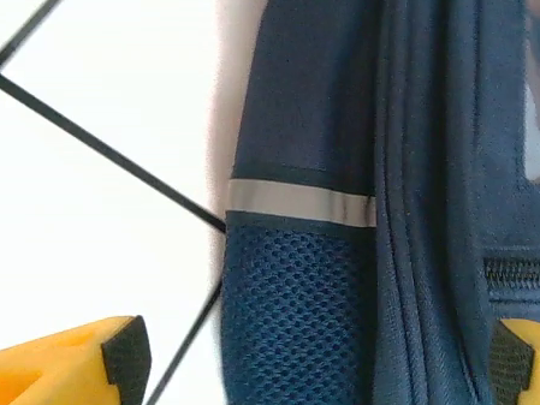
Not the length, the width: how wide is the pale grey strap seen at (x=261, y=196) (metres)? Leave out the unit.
0.010

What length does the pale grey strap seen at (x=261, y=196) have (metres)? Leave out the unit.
0.048

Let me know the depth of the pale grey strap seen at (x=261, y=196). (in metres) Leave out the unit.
0.151

